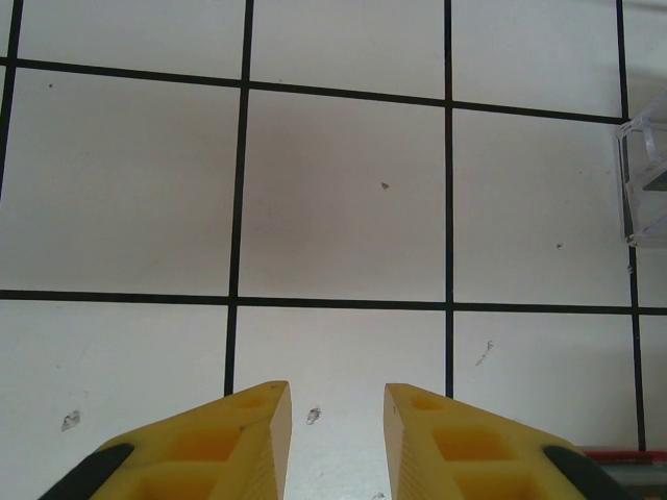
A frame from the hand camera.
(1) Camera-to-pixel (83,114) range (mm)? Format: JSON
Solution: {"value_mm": 180}
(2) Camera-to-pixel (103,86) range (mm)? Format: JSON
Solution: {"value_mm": 182}
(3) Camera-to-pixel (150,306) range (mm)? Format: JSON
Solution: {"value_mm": 175}
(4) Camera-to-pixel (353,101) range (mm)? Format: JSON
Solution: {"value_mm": 198}
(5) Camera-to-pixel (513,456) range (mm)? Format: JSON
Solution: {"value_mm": 61}
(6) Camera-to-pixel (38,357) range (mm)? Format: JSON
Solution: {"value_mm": 167}
